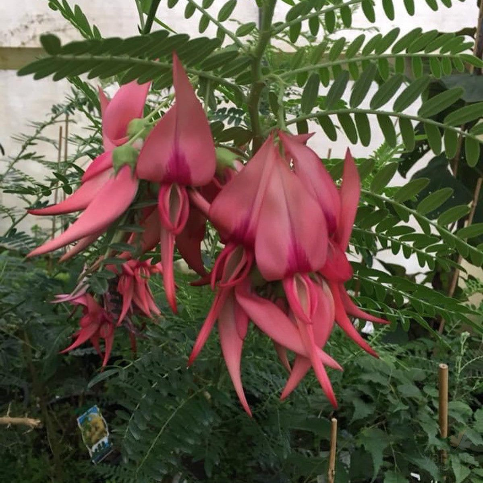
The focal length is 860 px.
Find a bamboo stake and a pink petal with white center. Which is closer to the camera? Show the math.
Bamboo stake: pixel (443, 406), depth ≈ 58.8 cm
Pink petal with white center: pixel (289, 227), depth ≈ 37.3 cm
Depths: 37.3 < 58.8
Answer: pink petal with white center
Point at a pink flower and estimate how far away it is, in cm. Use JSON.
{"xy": [177, 165], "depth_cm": 37.6}
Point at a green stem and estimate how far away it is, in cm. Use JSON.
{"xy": [362, 59], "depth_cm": 50.2}
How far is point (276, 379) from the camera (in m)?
0.664
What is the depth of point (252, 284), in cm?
38.9
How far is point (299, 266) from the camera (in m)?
0.379
